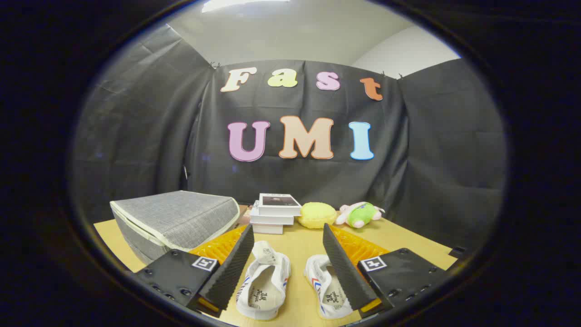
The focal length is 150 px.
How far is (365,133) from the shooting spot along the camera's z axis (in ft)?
3.114

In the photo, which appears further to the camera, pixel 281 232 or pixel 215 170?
pixel 215 170

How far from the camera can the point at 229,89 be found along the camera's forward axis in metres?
0.921

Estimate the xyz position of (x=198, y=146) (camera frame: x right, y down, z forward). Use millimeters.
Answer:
(-675, -188, 882)

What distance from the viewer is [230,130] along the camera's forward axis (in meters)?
0.929

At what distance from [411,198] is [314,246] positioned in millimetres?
880

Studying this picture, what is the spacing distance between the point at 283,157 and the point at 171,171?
2.594 ft

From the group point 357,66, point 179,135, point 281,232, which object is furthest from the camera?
point 357,66

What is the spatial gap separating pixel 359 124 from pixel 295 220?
0.840 m

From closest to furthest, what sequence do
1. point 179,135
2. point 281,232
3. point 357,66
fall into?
point 281,232
point 179,135
point 357,66

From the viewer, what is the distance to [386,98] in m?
0.928

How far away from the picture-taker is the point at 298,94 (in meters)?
0.936

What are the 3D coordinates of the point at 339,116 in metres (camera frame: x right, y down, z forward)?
(0.321, -0.428, 0.947)

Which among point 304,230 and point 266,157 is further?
point 266,157

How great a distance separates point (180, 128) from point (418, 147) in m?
1.725

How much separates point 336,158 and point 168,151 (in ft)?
3.766

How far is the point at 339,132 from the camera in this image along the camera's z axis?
3.138 feet

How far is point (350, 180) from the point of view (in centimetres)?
96.0

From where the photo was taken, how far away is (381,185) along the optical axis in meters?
0.943

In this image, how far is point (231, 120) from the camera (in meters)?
0.924

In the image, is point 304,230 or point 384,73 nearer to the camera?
point 304,230

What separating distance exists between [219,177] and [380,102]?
1.395 metres

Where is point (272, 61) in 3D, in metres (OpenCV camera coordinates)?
(-0.187, -1.060, 0.932)
